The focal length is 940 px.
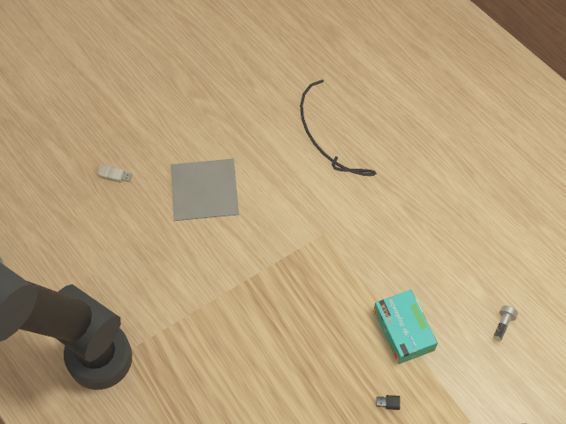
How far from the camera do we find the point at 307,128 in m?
1.378

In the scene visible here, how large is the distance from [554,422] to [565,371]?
0.070m

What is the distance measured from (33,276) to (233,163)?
324 millimetres

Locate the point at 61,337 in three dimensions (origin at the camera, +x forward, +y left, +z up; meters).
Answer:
(1.035, 0.246, -0.140)

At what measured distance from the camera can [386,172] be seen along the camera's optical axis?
1347 mm

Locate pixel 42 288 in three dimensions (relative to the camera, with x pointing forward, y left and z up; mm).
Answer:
(966, 249, -79)

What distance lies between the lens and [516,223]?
4.290 ft

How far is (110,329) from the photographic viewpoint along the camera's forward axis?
1.095m

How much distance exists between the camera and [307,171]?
4.425 ft

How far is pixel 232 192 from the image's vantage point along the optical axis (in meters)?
1.331

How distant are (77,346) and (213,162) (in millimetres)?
388

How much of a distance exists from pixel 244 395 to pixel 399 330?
0.214 m

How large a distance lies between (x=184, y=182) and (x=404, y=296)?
35.5cm

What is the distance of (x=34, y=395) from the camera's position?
1196mm

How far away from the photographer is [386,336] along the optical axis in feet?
4.020

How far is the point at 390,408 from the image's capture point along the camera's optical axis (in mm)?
1179

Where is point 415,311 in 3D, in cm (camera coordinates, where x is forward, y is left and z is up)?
(121.5, -17.0, -12.8)
